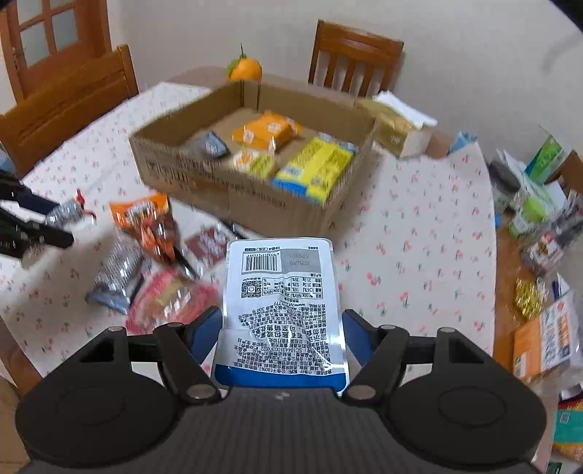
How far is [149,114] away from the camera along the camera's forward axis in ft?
1.49

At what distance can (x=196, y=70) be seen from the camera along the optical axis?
0.63 meters

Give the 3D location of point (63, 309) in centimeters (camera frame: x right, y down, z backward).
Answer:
(-23.6, 6.4, -21.6)

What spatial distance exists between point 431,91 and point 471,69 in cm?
24.3

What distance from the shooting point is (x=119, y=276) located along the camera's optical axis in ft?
0.77

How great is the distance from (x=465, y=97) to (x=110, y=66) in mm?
1342

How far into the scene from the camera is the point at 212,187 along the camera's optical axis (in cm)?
26.6

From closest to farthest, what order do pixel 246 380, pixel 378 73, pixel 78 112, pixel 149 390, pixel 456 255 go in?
pixel 149 390 → pixel 246 380 → pixel 456 255 → pixel 78 112 → pixel 378 73

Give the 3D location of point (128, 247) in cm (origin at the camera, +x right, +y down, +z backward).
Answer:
(-16.5, -0.2, -25.9)

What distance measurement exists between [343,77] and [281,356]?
1284 millimetres

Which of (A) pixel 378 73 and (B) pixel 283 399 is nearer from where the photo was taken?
(B) pixel 283 399

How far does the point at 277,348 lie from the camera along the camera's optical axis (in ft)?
0.40

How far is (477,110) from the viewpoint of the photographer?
884 millimetres

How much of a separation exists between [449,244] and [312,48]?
118.4 centimetres

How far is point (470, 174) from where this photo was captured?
0.37m

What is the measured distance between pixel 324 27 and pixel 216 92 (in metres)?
0.92

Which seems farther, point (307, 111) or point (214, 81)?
point (214, 81)

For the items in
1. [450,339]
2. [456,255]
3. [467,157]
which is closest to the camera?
[450,339]

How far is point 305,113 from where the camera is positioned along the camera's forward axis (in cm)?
41.1

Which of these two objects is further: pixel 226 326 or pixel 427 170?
pixel 427 170

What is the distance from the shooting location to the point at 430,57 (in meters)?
0.82

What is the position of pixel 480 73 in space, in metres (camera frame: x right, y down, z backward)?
(0.866, -0.772, -0.749)

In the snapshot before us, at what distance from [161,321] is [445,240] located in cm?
35.5
